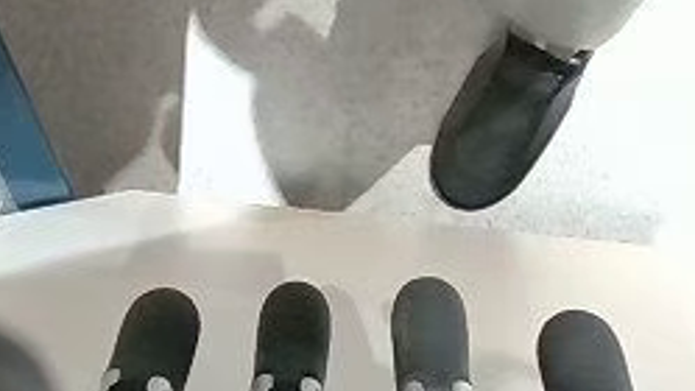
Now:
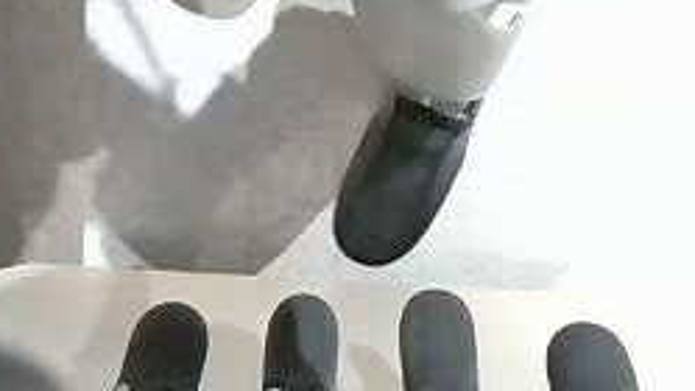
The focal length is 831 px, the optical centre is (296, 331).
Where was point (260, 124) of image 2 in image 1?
[362, 59]
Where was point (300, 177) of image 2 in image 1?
[399, 115]
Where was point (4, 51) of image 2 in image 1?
out of view
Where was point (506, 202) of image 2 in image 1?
[610, 151]
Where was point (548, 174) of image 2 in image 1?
[657, 124]
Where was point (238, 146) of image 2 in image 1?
[338, 81]
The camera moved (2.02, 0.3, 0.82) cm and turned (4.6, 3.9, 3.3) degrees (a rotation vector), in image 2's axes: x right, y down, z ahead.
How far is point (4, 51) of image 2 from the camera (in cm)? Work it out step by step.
Same point in image 1: out of view, so can't triangulate
Estimated depth ≈ 57.9 cm
